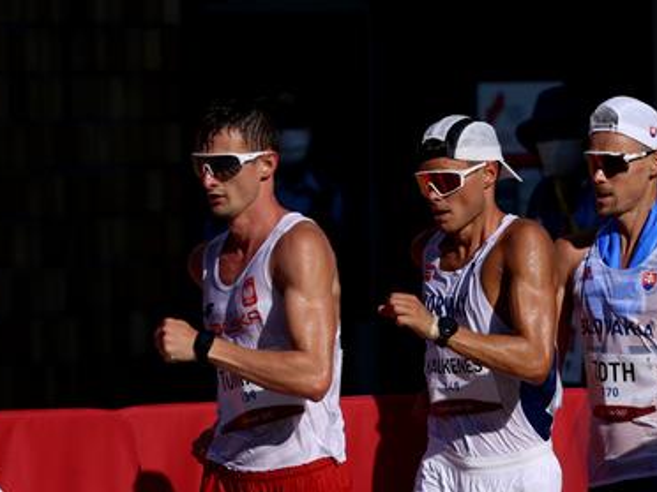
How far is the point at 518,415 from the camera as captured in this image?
17562 mm

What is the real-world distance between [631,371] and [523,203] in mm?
12808

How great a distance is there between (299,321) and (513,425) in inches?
63.3

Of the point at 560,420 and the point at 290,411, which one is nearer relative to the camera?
the point at 290,411

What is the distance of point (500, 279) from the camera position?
1746 centimetres

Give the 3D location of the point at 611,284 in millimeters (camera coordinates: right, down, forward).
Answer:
(1038, 142, 17911)

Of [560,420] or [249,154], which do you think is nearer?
[249,154]

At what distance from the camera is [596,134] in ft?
59.1

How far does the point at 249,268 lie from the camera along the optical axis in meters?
16.6

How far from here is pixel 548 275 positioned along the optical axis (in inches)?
682

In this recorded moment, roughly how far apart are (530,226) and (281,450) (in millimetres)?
1408

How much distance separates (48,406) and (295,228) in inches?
474

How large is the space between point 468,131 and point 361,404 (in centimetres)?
199

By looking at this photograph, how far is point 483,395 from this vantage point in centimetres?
1747

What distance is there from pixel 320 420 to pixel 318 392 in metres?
0.77

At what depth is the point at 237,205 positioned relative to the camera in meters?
16.7

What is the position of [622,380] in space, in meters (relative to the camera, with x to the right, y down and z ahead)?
(1.07, 0.49, 17.85)

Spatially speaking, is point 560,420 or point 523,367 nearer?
point 523,367

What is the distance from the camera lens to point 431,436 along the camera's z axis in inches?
704

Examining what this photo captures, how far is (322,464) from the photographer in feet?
54.8

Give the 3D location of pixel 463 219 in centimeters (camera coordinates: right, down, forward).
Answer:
(49, -10, 1758)
